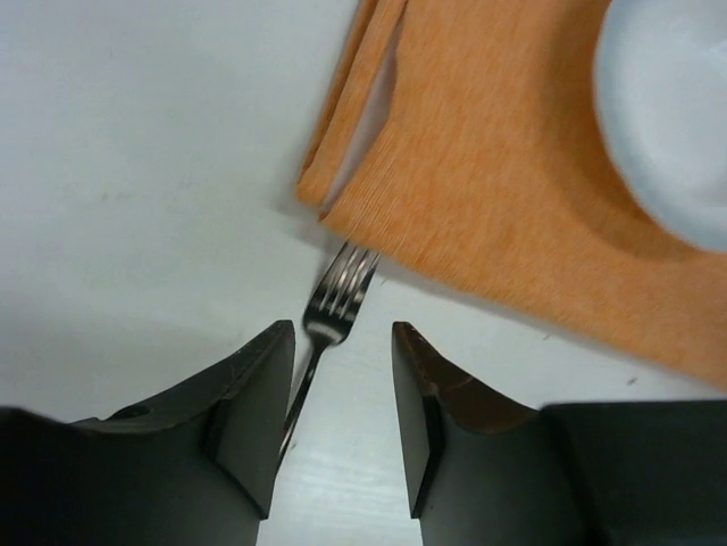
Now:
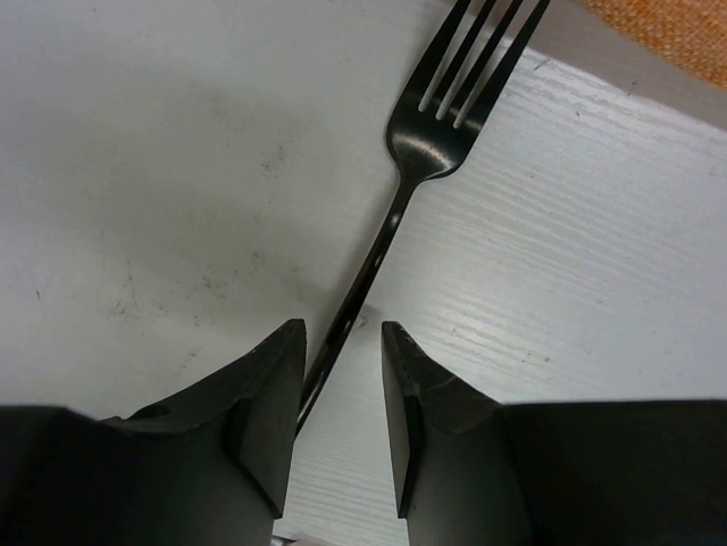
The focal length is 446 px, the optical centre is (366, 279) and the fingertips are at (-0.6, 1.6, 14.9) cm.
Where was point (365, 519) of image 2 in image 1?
out of view
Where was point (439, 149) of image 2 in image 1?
[333, 330]
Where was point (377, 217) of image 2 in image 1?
[300, 373]
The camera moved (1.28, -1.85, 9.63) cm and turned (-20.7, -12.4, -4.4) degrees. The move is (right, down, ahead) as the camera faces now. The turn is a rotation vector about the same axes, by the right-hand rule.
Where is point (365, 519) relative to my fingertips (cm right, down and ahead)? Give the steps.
In image 1: out of view, so can't triangulate
Estimated depth ≈ 19.5 cm
Right of the camera = (x − centre x) × depth / focal length = (365 − 366) × 19.5 / 446 = 0.0 cm
Down from the camera = (y − centre y) × depth / focal length = (519 − 279) × 19.5 / 446 = 10.5 cm
Offset = (right, down, depth) − fingertips = (0.0, 10.5, 19.5) − (-0.6, 1.6, 14.9) = (0.6, 8.9, 4.6) cm
Would the fingertips close on that exact spot? no
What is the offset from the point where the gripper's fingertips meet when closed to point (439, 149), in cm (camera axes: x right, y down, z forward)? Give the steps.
In image 1: (333, 330)
Lens distortion: small
With the camera's turn undone = (333, 330) rotated by (20.7, 12.4, 4.4) degrees = (434, 167)
Disparity in y = 167 − 149 = 18 px
Pixels from centre = 167 − 279 = -112 px
Depth = (focal length × move down − pixels from centre × move ahead) / disparity = (446 × (-1.85) − (-112) × 9.63) / 18 = (-825.1 − (-1078.56)) / 18 = 253.46 / 18 = 14.1 cm
Right of the camera = (x − centre x) × depth / focal length = (439 − 366) × 14.1 / 446 = 2.3 cm
Down from the camera = (y − centre y) × depth / focal length = (149 − 279) × 14.1 / 446 = -4.1 cm
Offset = (right, down, depth) − fingertips = (2.3, -4.1, 14.1) − (-0.6, 1.6, 14.9) = (2.9, -5.7, -0.8) cm
Would the fingertips close on that exact spot? no
